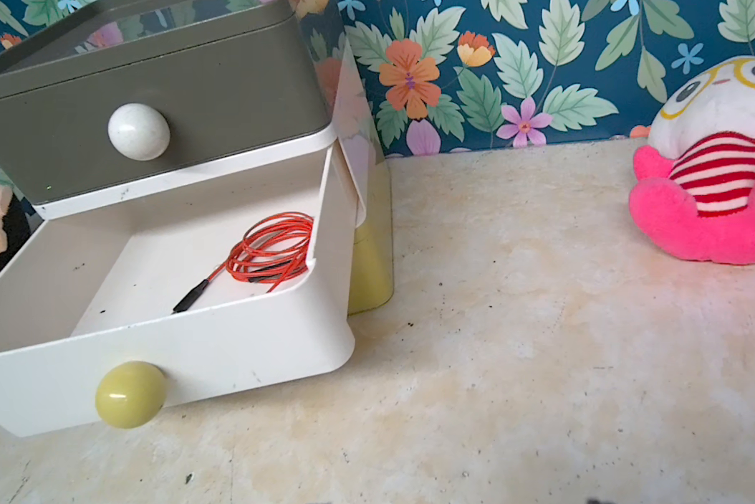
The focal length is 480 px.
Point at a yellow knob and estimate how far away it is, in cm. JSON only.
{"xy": [132, 388], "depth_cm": 22.1}
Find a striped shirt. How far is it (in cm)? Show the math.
Pixel: (715, 170)
Edge pixels: (698, 141), (749, 196)
Size in the image = sqrt((749 - 698)^2 + (196 - 141)^2) = 75 px
Physical size ≈ 5.4 cm
Depth = focal length * physical size / size in the image = 480 * 5.4 / 75 = 34.6 cm
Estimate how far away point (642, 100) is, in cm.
50.6
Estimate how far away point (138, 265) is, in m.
0.341
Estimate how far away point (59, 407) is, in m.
0.246
